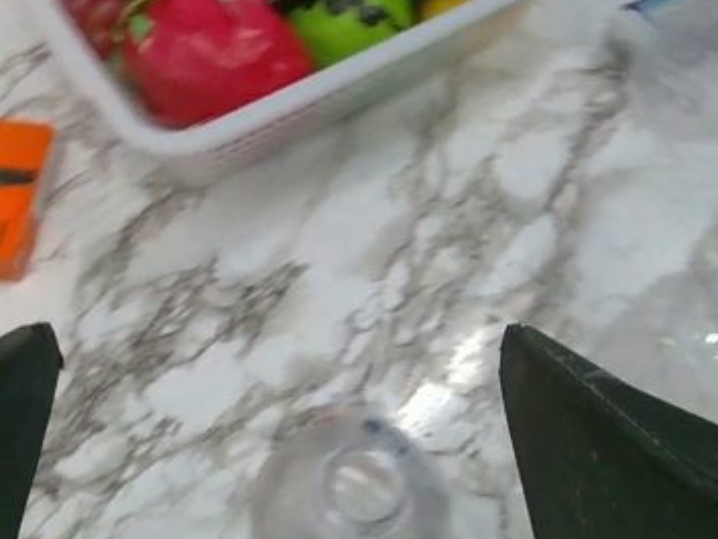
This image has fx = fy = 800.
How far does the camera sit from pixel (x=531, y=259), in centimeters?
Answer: 51.3 cm
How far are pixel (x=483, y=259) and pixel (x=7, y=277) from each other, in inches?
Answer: 11.5 in
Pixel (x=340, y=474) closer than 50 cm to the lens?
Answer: yes
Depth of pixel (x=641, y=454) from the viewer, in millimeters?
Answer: 91 mm
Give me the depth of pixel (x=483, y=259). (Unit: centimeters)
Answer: 50.9 cm
